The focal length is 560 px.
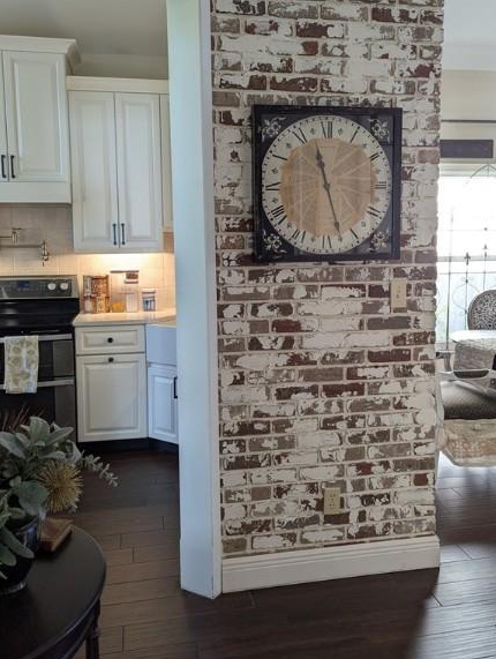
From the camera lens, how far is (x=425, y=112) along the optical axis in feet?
7.99

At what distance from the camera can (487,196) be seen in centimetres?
557

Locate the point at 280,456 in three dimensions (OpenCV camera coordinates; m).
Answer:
(0.14, 0.55, 2.51)

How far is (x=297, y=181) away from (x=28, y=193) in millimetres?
2459

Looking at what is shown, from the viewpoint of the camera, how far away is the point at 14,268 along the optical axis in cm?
437

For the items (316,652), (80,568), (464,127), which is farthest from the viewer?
(464,127)

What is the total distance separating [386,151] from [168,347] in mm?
2140

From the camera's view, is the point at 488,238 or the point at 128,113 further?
the point at 488,238

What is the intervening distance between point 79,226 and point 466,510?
318 cm

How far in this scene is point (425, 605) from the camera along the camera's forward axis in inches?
96.0

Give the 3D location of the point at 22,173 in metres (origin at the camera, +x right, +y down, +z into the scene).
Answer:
(-1.61, -1.11, 3.95)

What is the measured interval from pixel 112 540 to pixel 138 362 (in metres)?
1.40

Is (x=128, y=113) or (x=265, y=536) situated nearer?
(x=265, y=536)

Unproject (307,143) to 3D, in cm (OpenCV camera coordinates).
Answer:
(25, -78, 232)

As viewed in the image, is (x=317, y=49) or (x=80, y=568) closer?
(x=80, y=568)

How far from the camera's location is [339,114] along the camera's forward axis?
7.62ft

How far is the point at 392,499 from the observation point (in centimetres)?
264

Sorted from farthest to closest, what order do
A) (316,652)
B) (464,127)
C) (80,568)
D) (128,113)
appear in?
(464,127), (128,113), (316,652), (80,568)

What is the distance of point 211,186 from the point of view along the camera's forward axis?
2279 mm

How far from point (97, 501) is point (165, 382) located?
3.08ft

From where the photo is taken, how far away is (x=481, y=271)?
5.70m

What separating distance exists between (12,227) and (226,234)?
2.68 m

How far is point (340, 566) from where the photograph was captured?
2.61 m
